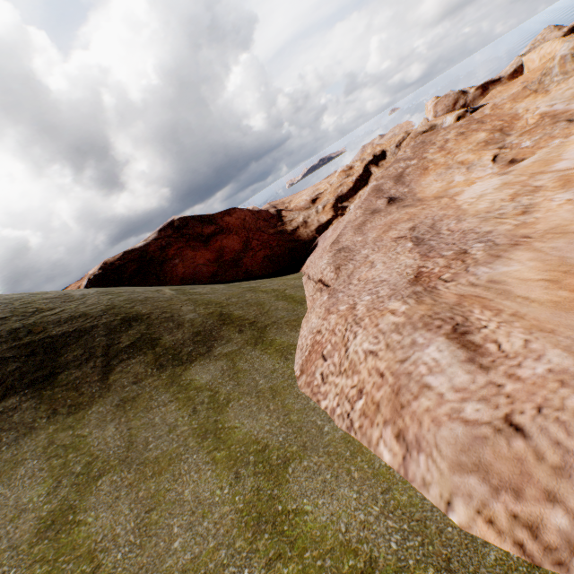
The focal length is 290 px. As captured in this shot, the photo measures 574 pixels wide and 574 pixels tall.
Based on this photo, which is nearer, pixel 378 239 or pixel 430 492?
pixel 430 492

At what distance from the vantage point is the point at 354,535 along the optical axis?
12.5ft

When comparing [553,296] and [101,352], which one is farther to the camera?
[101,352]

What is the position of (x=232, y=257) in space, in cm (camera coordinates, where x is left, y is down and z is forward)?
(515, -277, 2727)

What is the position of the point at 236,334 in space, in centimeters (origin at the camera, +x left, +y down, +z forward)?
(206, 195, 1164)

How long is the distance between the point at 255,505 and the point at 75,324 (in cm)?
1153

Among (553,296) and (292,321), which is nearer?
(553,296)

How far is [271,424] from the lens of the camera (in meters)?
6.68

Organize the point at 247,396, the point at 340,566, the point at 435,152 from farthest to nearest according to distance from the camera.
the point at 435,152 > the point at 247,396 > the point at 340,566

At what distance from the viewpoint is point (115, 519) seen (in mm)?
5340

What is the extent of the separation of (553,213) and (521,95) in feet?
78.8

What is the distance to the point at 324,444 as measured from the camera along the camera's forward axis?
5652 millimetres

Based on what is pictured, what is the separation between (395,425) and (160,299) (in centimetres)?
1380

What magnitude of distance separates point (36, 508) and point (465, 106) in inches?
2815

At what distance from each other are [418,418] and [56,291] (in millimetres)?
18900

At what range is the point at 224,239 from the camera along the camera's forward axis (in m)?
27.4

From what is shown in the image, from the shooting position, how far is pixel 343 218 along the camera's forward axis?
26.8 metres

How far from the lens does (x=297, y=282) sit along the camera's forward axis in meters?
17.5

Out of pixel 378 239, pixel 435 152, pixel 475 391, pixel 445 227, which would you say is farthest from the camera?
pixel 435 152

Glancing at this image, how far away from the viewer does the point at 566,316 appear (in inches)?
195

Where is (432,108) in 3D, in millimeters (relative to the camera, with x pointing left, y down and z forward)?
(-28596, -35107, 56312)

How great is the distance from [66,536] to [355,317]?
7.39 m

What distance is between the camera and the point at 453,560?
321 centimetres
